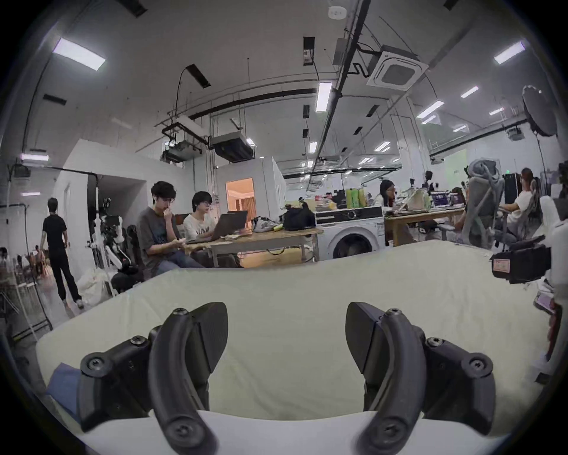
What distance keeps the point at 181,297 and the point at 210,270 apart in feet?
1.325

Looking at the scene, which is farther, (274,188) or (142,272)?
(274,188)

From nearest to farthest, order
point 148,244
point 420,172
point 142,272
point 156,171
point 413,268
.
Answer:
1. point 413,268
2. point 148,244
3. point 142,272
4. point 156,171
5. point 420,172

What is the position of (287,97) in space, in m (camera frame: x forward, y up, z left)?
(4.989, 4.801, -0.140)

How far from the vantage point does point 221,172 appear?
610.6 cm

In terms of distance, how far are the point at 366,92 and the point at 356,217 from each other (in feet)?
21.427

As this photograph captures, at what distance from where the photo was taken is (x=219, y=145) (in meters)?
4.726

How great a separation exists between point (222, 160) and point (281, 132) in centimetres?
312.7

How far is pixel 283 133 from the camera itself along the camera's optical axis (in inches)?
285.63

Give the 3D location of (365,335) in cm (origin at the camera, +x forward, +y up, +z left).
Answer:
(8.0, -6.4, -4.8)

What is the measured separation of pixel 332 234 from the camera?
50.44 inches

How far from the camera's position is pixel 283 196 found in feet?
24.434

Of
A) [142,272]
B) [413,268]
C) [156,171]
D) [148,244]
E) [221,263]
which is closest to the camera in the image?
[413,268]

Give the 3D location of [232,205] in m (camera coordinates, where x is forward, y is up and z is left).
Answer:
(6.508, 0.897, 2.061)

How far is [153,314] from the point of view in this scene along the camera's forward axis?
0.427 metres

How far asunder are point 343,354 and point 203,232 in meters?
1.704

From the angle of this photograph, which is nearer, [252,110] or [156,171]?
[156,171]

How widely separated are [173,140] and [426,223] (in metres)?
7.586

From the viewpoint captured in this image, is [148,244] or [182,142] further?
[182,142]

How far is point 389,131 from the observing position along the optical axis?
552.4cm

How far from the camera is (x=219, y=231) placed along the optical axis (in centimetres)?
115.6

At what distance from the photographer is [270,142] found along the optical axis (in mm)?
7609

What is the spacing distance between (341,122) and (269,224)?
8.096m
